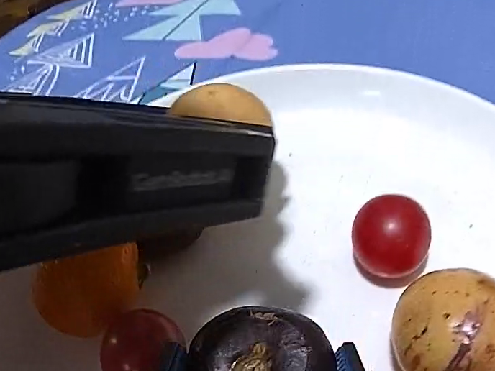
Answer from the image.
- As the camera sees it, on which side, right or left, is the tomato at pixel (389, 228) free to be touched without a sideways swipe also catching the dark purple fruit at pixel (261, 367)?
- Right
- Between the dark purple fruit at pixel (261, 367) and the tomato at pixel (389, 228), which has the smaller pixel column number, counting from the image's left edge: the tomato at pixel (389, 228) or the dark purple fruit at pixel (261, 367)?
- The dark purple fruit
